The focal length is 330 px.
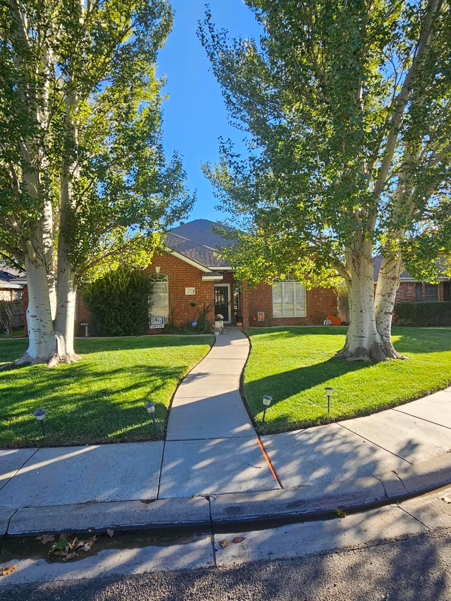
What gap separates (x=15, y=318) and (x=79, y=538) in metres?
17.9

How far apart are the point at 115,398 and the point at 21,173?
18.5 ft

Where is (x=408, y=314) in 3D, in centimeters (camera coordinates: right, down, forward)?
(984, 75, 1758)

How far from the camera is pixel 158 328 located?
46.6 feet

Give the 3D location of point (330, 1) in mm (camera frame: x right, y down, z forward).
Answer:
(1595, -4551, 4973)

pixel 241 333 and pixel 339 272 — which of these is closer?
pixel 339 272

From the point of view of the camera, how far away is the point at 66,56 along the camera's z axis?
6.29 meters

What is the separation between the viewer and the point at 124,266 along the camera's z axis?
11.4m

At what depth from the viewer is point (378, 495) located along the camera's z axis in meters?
3.05

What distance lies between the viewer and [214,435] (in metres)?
4.18

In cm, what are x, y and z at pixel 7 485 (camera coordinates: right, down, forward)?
(-211, 179, 316)

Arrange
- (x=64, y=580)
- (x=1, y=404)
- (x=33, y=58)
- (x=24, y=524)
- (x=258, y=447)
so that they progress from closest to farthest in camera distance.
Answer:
(x=64, y=580)
(x=24, y=524)
(x=258, y=447)
(x=1, y=404)
(x=33, y=58)

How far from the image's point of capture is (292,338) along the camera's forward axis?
12.2 m

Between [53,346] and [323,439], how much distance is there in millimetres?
6483

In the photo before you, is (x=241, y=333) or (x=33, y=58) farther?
(x=241, y=333)

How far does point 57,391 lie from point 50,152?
15.2ft

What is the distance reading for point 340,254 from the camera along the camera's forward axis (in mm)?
7984

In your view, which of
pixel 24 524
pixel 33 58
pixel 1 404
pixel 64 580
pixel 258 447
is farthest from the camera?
pixel 33 58

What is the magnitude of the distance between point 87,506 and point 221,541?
1201 millimetres

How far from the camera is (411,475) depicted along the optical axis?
3256mm

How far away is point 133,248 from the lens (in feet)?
29.5

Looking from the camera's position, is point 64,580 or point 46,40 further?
point 46,40

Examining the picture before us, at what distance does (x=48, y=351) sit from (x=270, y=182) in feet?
20.5
